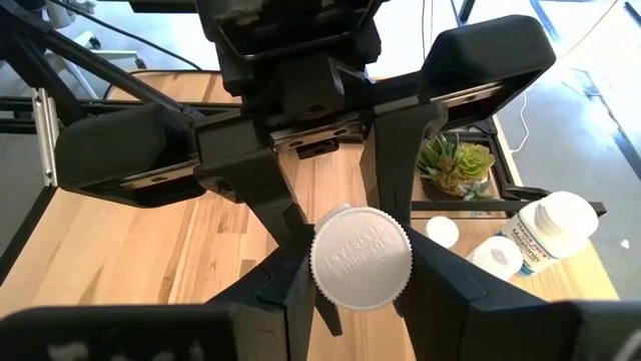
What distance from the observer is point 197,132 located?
0.122 m

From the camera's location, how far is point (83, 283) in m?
0.435

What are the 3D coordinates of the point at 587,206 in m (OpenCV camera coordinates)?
(0.209, 0.019, 0.257)

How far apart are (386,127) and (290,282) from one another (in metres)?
0.081

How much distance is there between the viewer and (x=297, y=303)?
0.068 m

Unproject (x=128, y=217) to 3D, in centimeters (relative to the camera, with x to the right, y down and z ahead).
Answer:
(-30.2, 5.4, 49.1)

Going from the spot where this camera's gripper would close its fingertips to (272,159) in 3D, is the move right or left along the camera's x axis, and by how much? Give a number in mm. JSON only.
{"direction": "left", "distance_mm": 31}

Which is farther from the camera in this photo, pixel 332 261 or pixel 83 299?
pixel 83 299

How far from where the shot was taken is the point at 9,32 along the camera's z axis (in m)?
0.407

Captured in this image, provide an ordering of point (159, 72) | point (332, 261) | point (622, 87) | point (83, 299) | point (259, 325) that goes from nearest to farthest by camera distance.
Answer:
point (259, 325) < point (332, 261) < point (83, 299) < point (159, 72) < point (622, 87)

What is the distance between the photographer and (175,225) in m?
0.488

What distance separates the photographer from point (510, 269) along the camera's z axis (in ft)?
0.840

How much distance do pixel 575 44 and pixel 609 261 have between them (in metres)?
1.675

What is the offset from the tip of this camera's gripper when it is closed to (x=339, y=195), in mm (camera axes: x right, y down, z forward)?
(9, 3, 417)

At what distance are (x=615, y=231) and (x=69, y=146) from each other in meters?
1.968

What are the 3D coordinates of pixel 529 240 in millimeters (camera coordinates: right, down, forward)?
(176, 51, 280)

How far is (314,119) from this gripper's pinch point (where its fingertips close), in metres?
0.054

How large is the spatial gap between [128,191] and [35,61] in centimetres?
49.4

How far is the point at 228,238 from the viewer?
47.9cm

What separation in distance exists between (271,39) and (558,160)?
2006mm

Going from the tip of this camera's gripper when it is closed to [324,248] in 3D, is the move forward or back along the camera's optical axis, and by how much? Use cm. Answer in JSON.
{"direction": "back", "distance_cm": 2.3}

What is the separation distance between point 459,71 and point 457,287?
92 mm

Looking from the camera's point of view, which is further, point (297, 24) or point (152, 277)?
point (152, 277)

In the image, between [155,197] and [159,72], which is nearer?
[155,197]

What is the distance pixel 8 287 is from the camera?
1.403 feet

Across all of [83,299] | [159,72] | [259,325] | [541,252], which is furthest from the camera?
[159,72]

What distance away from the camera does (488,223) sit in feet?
1.128
